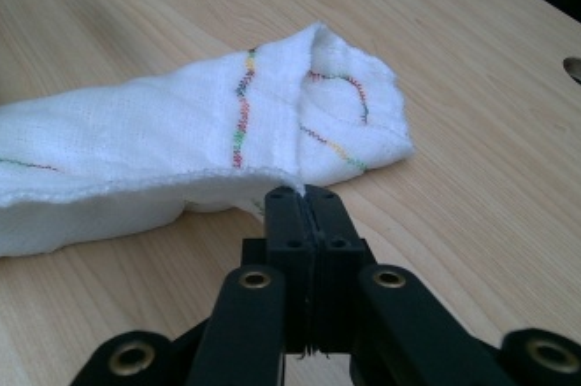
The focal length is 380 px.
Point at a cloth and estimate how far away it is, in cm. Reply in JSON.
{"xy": [37, 176], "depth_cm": 12.8}
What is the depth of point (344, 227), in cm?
8.5
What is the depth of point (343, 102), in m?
0.227
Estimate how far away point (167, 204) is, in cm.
15.6
